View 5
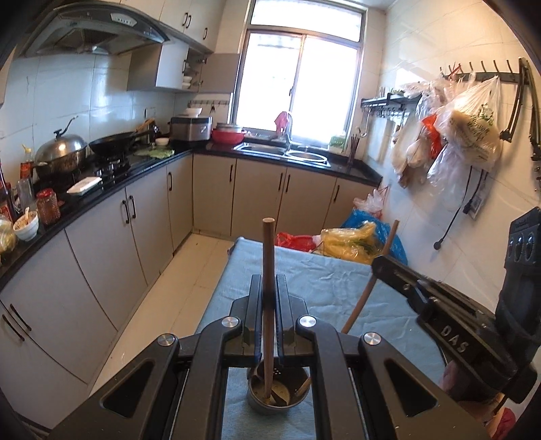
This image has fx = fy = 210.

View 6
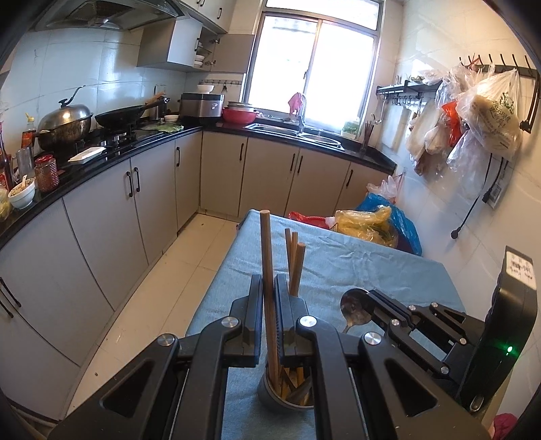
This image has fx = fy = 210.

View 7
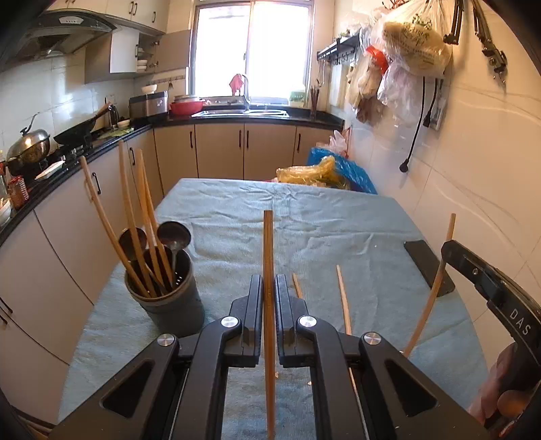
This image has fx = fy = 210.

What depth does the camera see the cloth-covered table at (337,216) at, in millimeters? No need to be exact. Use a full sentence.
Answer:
The z-distance from the camera to the cloth-covered table at (337,216) is 492 millimeters.
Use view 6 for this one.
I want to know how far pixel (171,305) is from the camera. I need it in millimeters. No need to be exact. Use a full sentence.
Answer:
Relative to the camera, pixel (171,305) sits at a depth of 1009 millimeters.
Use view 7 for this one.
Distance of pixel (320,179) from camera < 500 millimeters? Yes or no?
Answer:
no
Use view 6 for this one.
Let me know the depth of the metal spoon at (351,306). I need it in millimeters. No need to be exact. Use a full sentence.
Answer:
The metal spoon at (351,306) lies at roughly 188 millimeters from the camera.
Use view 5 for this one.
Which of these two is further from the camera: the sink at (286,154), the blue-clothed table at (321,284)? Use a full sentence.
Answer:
Given the sink at (286,154) and the blue-clothed table at (321,284), the farther one from the lens is the sink.
